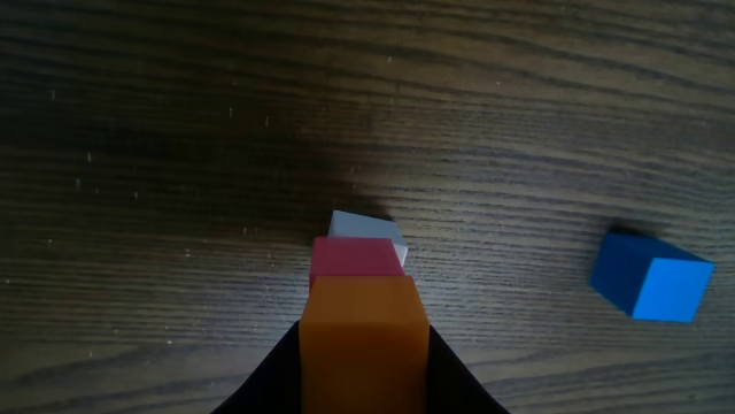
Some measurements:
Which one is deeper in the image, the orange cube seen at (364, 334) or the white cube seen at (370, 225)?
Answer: The white cube is the farther one.
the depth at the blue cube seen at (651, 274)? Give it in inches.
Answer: 5.4 inches.
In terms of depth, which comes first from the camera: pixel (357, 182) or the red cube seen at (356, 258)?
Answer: The red cube seen at (356, 258) is closer to the camera.
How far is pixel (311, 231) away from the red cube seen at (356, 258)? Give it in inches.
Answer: My estimate is 1.7 inches.
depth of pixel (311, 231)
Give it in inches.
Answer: The camera is 5.9 inches from pixel (311, 231).
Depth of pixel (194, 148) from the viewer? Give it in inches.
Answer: Around 5.4 inches.
